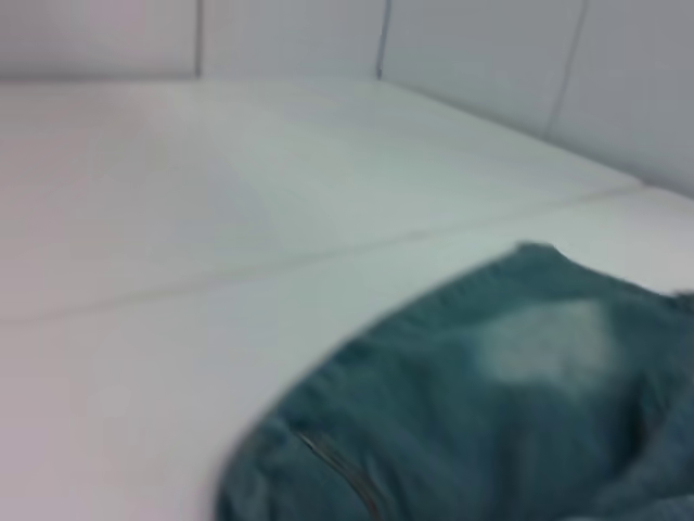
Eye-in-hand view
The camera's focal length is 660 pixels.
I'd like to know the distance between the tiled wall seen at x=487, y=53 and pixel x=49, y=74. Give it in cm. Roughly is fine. 70 cm.
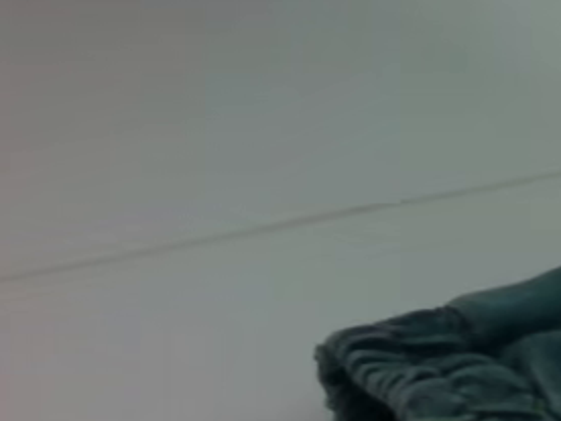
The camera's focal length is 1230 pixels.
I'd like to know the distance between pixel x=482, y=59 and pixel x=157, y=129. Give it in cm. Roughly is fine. 21 cm.
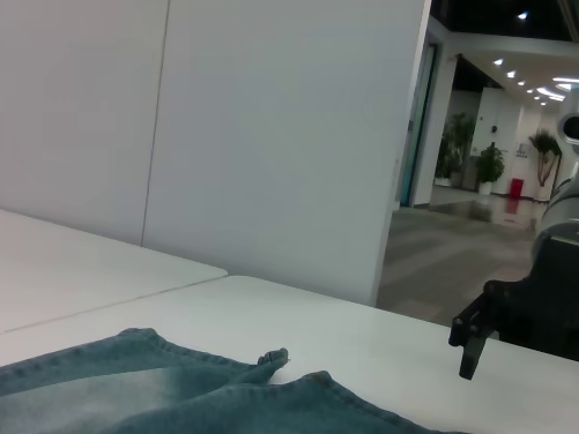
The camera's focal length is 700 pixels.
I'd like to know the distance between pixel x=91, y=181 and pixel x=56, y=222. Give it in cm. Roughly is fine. 10 cm.
